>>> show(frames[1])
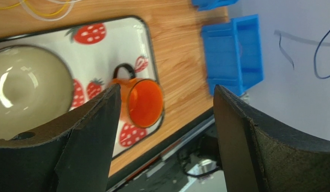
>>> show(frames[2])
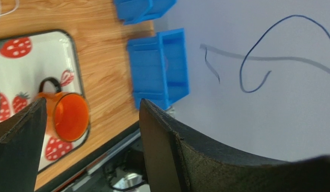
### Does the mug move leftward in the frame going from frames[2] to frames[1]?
no

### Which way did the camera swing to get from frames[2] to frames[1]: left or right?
left

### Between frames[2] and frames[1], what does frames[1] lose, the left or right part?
right

